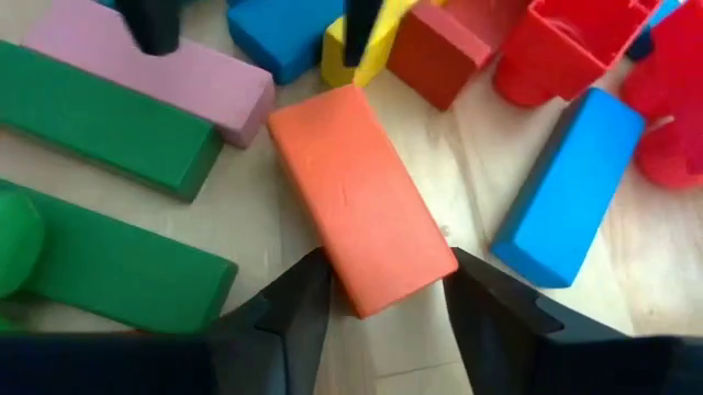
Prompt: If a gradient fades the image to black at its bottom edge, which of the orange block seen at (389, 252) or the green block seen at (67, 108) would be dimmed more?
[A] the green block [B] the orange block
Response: [B] the orange block

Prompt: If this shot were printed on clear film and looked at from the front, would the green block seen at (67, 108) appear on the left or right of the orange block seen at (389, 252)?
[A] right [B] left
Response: [B] left

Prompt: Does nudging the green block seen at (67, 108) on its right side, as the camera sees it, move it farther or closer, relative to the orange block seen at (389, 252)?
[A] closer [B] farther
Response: [B] farther

